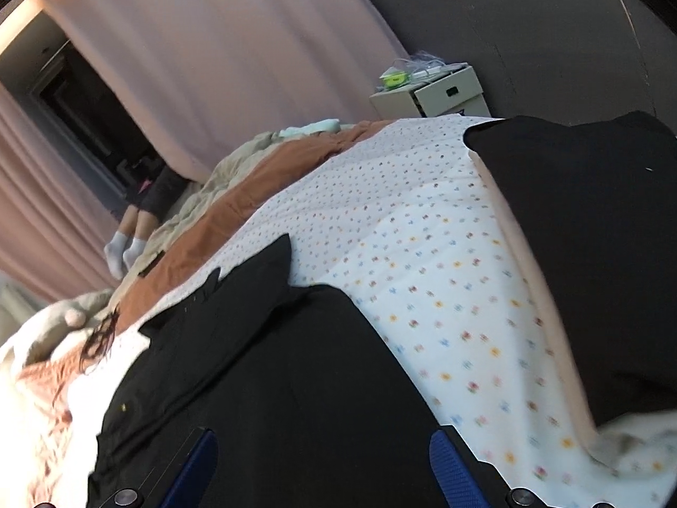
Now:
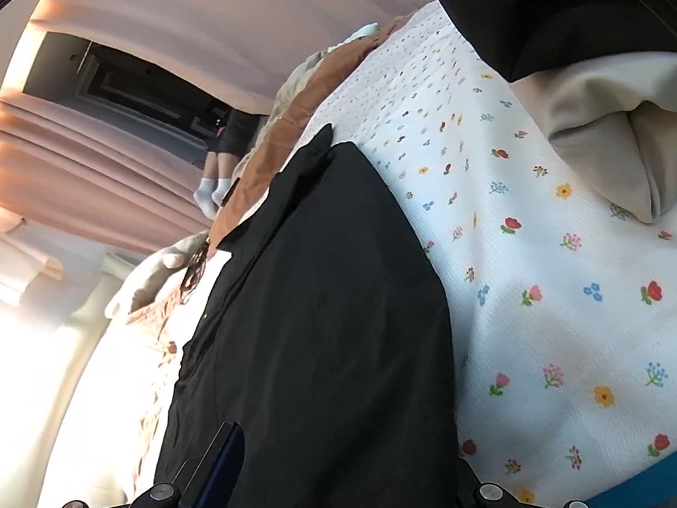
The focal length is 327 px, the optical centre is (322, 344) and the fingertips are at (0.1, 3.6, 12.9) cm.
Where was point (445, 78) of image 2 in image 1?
[460, 268]
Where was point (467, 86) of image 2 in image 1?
[494, 297]
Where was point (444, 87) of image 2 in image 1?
[462, 283]
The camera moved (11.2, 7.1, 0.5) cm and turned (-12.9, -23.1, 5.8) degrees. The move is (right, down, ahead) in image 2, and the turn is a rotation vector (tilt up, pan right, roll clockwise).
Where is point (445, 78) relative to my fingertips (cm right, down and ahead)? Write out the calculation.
In image 1: (460, 268)
Lens distortion: too large to triangulate
Depth by eye ≈ 16.0 cm
Right of the camera ≈ 8.7 cm
Down from the camera ≈ -18.8 cm
Offset = (right, down, depth) − fingertips = (8.7, -18.8, 16.0) − (0.1, 3.6, 12.9) = (8.6, -22.4, 3.1) cm
Between the fingers? no
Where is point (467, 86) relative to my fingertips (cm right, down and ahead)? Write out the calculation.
In image 1: (494, 297)
Lens distortion: significant, but it mostly cancels in the depth
Corrected for the turn = (494, 297) rotated by (12.9, 23.1, -5.8) degrees = (739, 143)
Shift in x = 739 − 467 = 272 px
Pixels from centre = 739 − 322 = 417 px
Depth = (focal length × move right − pixels from centre × move ahead) ÷ shift = (327 × 11.2 − 417 × 0.5) ÷ 272 = (3662.4 − 208.5) ÷ 272 = 3453.9 ÷ 272 = 12.7 cm
Right of the camera ≈ 8.2 cm
Down from the camera ≈ -14.6 cm
Offset = (right, down, depth) − fingertips = (8.2, -14.6, 12.7) − (0.1, 3.6, 12.9) = (8.1, -18.2, -0.2) cm
Between the fingers? no
